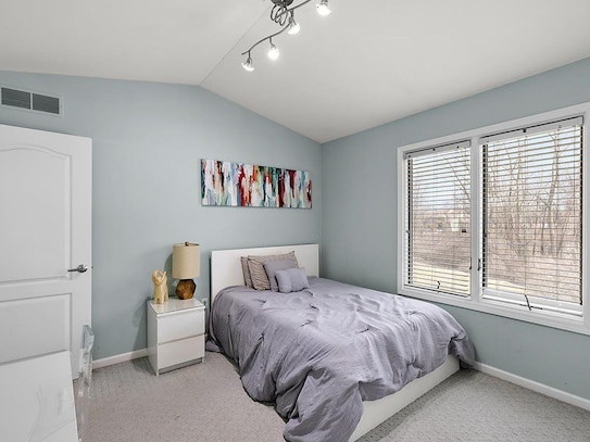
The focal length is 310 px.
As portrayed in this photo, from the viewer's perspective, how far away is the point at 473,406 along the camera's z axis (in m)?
2.17

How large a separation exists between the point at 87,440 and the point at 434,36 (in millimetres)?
3436

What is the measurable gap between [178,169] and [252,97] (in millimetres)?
1126

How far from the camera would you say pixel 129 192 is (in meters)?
3.06

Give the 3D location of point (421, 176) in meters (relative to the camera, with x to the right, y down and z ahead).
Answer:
(1.34, -0.47, 3.23)

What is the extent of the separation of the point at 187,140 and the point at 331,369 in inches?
106

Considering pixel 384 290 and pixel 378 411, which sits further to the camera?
pixel 384 290

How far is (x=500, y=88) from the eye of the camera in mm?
2543

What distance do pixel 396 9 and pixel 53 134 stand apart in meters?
2.70

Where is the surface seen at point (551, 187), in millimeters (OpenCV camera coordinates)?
(1986, -261, 2294)

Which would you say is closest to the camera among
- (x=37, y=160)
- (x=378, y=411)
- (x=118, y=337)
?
(x=378, y=411)

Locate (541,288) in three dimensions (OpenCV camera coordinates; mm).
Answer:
(1962, 534, 2363)

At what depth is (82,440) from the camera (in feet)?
3.13

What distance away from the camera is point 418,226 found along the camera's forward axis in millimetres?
3258

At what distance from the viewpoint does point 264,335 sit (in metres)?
2.42

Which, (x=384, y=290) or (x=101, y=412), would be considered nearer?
(x=101, y=412)

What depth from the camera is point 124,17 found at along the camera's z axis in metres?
2.07

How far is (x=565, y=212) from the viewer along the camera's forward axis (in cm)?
223

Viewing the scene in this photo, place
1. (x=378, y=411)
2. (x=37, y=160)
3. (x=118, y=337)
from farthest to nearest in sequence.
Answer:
1. (x=118, y=337)
2. (x=37, y=160)
3. (x=378, y=411)

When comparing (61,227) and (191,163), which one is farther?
(191,163)

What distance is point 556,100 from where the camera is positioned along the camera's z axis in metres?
2.23

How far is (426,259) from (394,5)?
2.29m

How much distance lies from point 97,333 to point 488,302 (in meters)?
3.51
